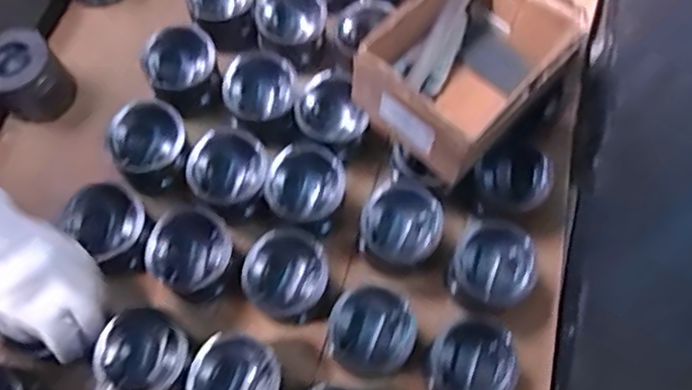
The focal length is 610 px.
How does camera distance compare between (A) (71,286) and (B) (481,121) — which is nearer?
(A) (71,286)

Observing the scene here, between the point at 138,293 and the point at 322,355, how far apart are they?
0.689ft

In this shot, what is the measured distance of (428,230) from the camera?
25.04 inches

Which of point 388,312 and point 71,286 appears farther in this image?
point 388,312

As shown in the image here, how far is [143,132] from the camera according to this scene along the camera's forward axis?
700 mm

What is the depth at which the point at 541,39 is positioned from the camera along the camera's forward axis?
64.4 centimetres

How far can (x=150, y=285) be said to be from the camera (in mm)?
669

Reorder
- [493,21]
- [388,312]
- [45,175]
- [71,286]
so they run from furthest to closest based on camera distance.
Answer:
[45,175], [493,21], [388,312], [71,286]

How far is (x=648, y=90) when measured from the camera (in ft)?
2.46

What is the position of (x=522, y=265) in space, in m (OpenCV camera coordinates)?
(0.183, 0.073, 0.634)

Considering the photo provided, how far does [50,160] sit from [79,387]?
312 millimetres

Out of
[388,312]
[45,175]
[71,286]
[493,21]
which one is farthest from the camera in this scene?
[45,175]

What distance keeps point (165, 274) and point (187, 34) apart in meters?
0.29

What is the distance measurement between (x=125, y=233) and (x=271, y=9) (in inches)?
12.77

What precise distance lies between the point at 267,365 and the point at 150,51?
1.247 ft

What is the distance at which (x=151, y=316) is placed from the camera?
598mm

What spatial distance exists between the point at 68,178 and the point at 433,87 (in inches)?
19.70

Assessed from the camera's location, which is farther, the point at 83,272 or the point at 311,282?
the point at 311,282

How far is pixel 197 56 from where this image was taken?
72.7cm

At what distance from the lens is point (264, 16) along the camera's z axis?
0.73 m

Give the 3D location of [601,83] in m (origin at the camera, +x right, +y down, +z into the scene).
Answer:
(0.336, -0.147, 0.803)

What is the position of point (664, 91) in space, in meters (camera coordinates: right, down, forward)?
(0.379, -0.123, 0.726)

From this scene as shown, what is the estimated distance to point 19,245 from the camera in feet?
1.52
